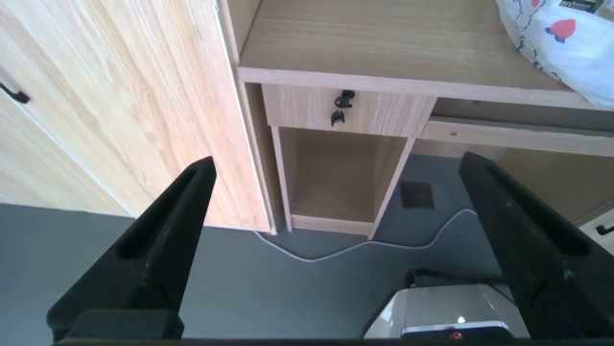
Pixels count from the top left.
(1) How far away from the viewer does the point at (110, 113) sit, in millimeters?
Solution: 615mm
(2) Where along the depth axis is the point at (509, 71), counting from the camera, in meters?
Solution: 0.494m
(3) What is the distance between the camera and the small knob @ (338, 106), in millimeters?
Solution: 531mm
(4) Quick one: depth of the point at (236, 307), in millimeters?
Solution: 982mm
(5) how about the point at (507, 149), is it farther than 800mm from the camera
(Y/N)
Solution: Y
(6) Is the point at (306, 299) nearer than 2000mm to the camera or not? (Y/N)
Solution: Y
